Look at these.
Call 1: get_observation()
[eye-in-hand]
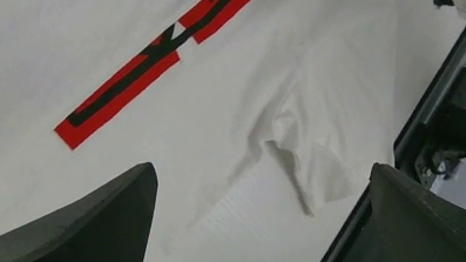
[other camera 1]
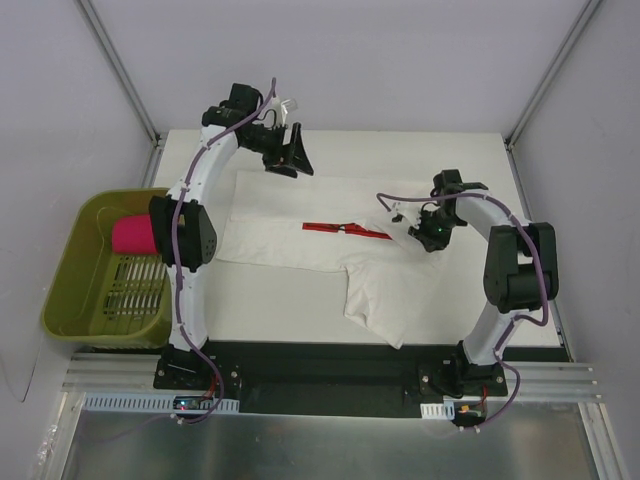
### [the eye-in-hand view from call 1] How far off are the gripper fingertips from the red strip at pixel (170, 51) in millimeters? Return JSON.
{"estimate_mm": 209}

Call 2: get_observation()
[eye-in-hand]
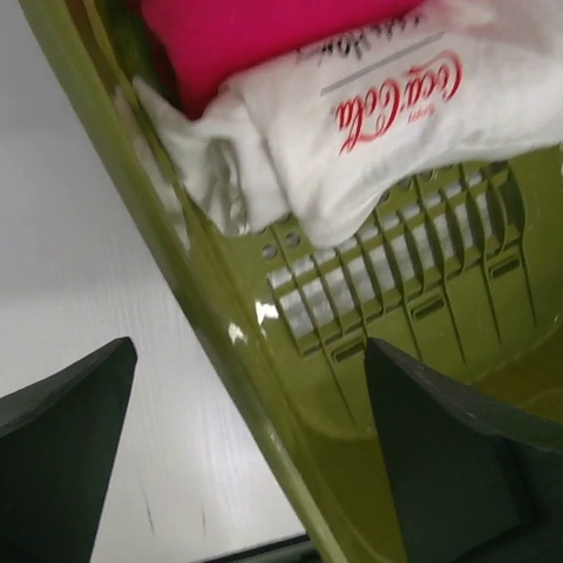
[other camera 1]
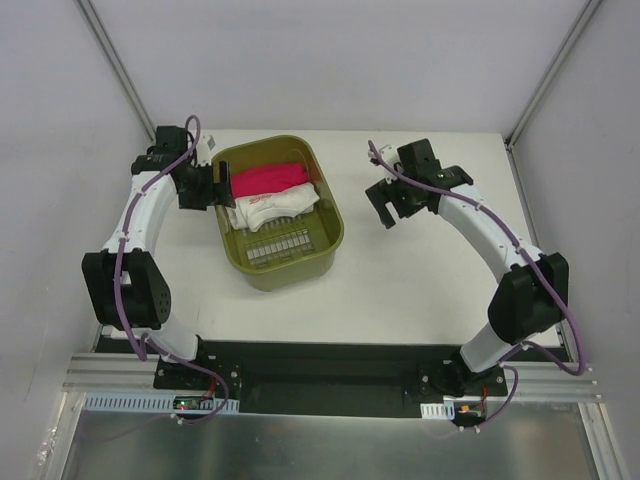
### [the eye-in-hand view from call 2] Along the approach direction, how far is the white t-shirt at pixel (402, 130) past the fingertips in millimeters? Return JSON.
{"estimate_mm": 93}

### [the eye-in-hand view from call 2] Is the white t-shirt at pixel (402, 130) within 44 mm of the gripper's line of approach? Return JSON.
{"estimate": false}

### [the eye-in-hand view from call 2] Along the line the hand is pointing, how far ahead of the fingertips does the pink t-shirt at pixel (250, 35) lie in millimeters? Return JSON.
{"estimate_mm": 106}

